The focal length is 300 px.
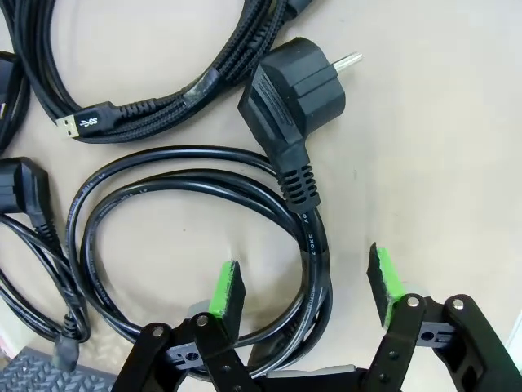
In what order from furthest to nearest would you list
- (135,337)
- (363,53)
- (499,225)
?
(135,337)
(499,225)
(363,53)

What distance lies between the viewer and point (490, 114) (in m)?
0.123

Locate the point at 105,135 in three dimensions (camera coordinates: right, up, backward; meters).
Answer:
(-0.080, 0.033, -0.134)

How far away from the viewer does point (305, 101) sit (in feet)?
0.333

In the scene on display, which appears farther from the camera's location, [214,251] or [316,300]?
[214,251]

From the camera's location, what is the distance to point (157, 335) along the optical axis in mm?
94

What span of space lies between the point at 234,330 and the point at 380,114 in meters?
0.120

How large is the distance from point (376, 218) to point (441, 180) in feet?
0.141

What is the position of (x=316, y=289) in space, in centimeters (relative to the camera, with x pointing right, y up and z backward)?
(2.6, -4.3, -13.6)

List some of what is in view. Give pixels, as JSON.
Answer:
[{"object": "braided black cable", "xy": [131, 109]}]

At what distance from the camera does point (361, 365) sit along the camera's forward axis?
19.2 centimetres

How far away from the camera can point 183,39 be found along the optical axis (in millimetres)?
127

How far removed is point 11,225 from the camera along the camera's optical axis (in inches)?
5.54

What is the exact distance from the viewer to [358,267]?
0.162m

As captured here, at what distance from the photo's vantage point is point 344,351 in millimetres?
187

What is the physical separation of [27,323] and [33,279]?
0.256ft

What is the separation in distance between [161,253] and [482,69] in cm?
21.4

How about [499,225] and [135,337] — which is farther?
[135,337]
